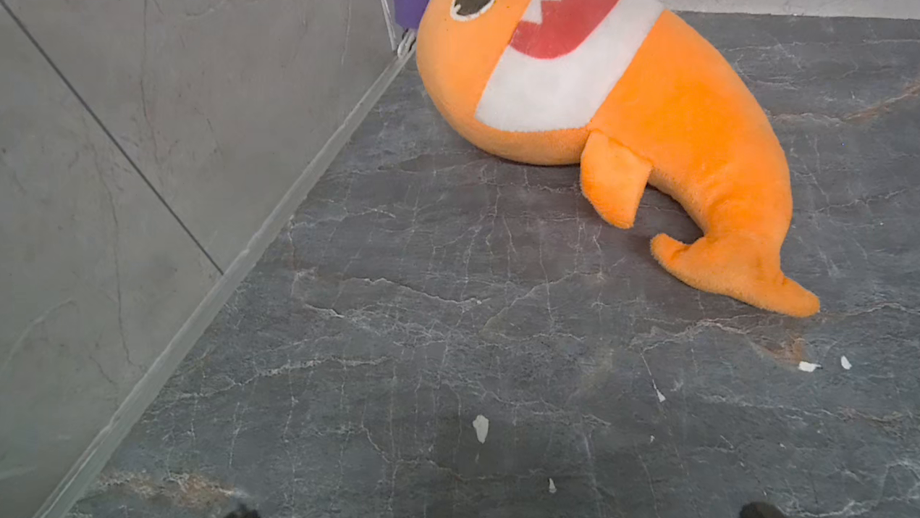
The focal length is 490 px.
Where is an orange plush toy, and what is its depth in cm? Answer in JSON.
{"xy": [566, 72], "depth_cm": 21.9}
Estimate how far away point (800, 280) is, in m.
0.215
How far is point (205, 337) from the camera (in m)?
0.240
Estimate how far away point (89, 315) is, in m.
0.249
